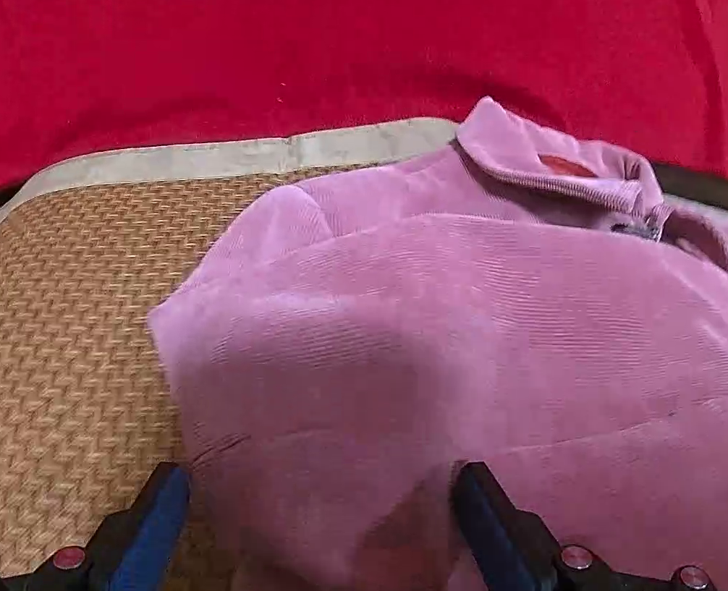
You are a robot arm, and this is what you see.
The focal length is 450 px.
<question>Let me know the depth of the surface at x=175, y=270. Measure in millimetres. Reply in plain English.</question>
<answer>Around 203 millimetres.</answer>
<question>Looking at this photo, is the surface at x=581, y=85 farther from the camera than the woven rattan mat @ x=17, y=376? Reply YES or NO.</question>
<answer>YES</answer>
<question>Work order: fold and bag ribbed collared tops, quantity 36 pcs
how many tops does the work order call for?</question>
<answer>It calls for 36 pcs.</answer>
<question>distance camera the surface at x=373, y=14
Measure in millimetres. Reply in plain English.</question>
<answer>283 millimetres.</answer>
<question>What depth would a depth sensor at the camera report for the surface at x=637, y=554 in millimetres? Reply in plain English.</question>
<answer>The surface at x=637, y=554 sits about 97 millimetres away.</answer>
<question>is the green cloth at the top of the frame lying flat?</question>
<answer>The cloth at the top is red, not green.</answer>
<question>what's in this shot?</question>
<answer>A pink ribbed garment with a collar lies on a tan woven mat, with two gripper fingers at the bottom edge.</answer>
